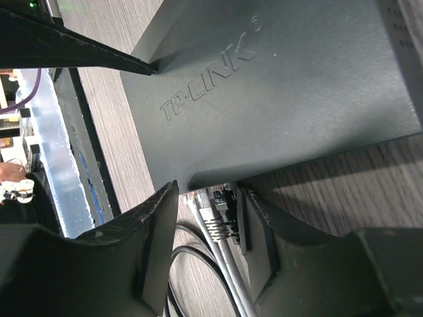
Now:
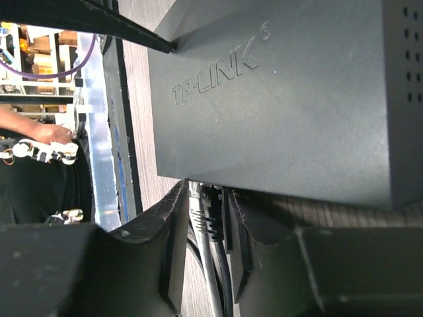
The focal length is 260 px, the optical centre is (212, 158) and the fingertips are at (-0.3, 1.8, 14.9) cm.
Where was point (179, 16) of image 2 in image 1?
[157, 38]
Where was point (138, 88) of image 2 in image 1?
[104, 111]
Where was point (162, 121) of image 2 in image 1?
[153, 140]
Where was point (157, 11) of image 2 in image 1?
[117, 36]
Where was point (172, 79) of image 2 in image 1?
[159, 98]
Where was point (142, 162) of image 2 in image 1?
[120, 185]
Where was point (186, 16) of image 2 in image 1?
[165, 37]
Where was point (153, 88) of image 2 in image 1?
[135, 112]
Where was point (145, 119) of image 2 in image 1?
[118, 141]
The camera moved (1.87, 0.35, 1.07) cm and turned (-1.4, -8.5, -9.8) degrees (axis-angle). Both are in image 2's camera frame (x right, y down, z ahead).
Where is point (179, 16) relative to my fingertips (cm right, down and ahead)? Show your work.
Same point in image 1: (157, 38)
Lens distortion: small
With the camera's turn undone = (157, 38) rotated by (1.4, 8.5, 9.8) degrees = (217, 28)
Disparity in x = 217 - 179 = 38 px
Pixels from centre = 217 - 212 = 5 px
Depth = (focal length * move right - pixels from centre * move ahead) / disparity = (260 * 1.87 - 5 * 1.07) / 38 = (486.2 - 5.35) / 38 = 480.85 / 38 = 12.7 cm
Right of the camera = (x - centre x) * depth / focal length = (179 - 212) * 12.7 / 260 = -1.6 cm
Down from the camera = (y - centre y) * depth / focal length = (16 - 158) * 12.7 / 260 = -6.9 cm
From the fingertips = (right, down, depth) - fingertips = (-1.6, -6.9, 12.7) - (-0.3, 1.8, 14.9) = (-1.3, -8.7, -2.2) cm
Between the fingers? no
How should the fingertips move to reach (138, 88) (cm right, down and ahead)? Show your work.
Same point in image 1: (104, 111)
Lens distortion: small
With the camera's turn undone = (104, 111) rotated by (1.4, 8.5, 9.8) degrees = (156, 93)
Disparity in x = 156 - 138 = 18 px
Pixels from centre = 156 - 212 = -56 px
Depth = (focal length * move right - pixels from centre * move ahead) / disparity = (260 * 1.87 - (-56) * 1.07) / 18 = (486.2 - (-59.92)) / 18 = 546.12 / 18 = 30.3 cm
Right of the camera = (x - centre x) * depth / focal length = (138 - 212) * 30.3 / 260 = -8.6 cm
Down from the camera = (y - centre y) * depth / focal length = (88 - 158) * 30.3 / 260 = -8.2 cm
From the fingertips = (right, down, depth) - fingertips = (-8.6, -8.2, 30.3) - (-0.3, 1.8, 14.9) = (-8.3, -10.0, 15.4) cm
Between the fingers? no
